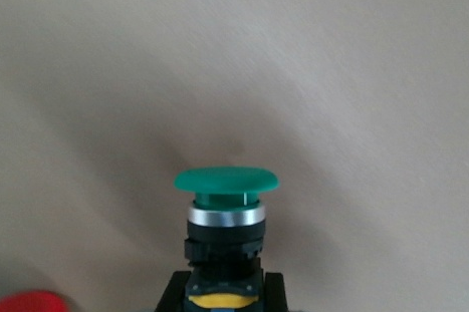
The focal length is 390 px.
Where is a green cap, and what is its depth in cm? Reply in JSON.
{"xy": [226, 179], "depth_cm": 13.9}
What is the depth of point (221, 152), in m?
0.192
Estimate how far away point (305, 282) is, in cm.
20.4
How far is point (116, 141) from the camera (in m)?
0.190
